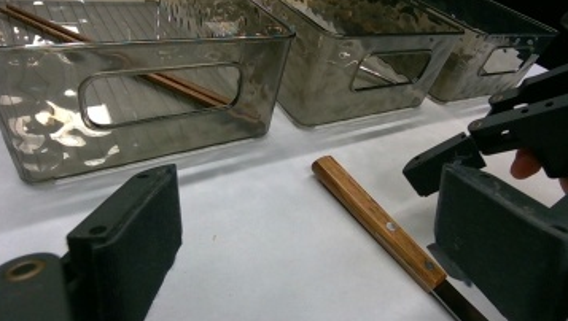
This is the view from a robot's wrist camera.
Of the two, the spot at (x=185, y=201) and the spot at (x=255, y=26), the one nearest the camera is the spot at (x=185, y=201).
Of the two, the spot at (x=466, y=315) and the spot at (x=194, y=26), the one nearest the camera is the spot at (x=466, y=315).
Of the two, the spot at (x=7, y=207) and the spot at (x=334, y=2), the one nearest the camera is the spot at (x=7, y=207).
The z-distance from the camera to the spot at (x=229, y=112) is 8.4 in.
